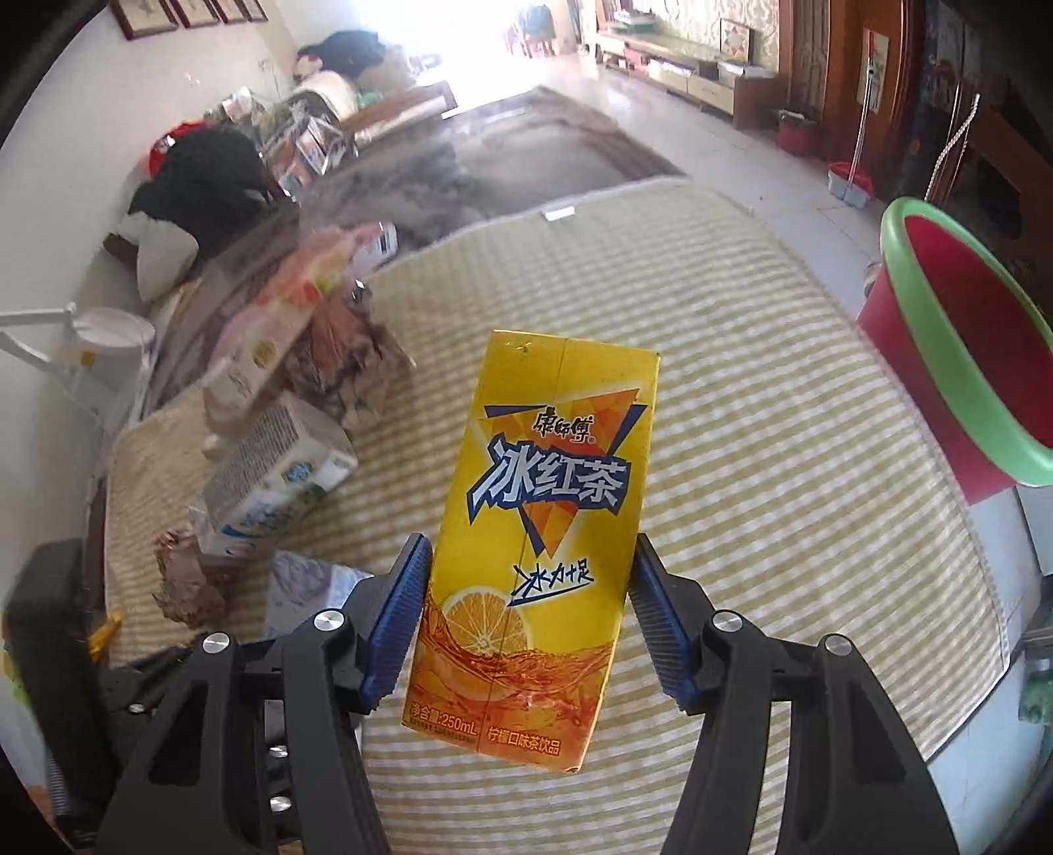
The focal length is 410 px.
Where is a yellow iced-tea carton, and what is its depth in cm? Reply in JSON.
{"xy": [520, 621], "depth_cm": 10.1}
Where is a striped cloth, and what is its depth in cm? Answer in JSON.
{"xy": [802, 491], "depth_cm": 17.4}
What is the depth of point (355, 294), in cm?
24.3
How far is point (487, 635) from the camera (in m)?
0.101
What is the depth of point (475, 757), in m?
0.157
